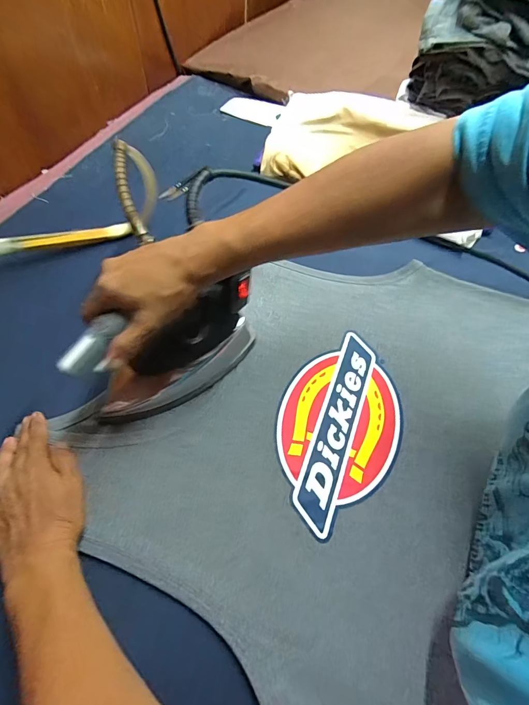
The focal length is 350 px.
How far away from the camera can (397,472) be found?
1.220 ft

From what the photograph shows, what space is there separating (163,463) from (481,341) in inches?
16.68

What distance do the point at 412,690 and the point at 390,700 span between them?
0.020 metres

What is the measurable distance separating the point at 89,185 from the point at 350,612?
674mm

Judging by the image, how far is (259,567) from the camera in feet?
1.063

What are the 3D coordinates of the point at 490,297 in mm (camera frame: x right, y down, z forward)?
(320, -78, 495)

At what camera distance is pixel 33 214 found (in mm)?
531

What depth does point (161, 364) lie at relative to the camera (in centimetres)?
35.4

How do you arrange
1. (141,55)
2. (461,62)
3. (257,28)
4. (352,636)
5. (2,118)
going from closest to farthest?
1. (352,636)
2. (2,118)
3. (461,62)
4. (141,55)
5. (257,28)

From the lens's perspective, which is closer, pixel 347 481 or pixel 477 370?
pixel 347 481

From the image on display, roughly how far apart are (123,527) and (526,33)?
0.833 metres

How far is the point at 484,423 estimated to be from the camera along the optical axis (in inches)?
15.73

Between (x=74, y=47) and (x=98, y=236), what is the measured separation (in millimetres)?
330

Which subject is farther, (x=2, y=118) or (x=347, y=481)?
(x=2, y=118)

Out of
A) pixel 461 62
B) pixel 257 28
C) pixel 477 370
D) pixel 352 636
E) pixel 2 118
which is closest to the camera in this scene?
pixel 352 636

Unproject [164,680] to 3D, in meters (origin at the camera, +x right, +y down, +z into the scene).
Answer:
(-0.080, 0.262, 0.278)

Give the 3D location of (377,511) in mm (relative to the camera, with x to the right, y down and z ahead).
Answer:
(113, 159, 351)

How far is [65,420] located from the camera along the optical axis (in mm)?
375

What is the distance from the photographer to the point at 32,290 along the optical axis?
0.490m

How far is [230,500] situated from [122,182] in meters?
0.333

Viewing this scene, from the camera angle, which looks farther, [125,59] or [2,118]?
[125,59]

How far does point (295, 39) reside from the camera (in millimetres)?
844

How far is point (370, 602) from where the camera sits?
31.4cm
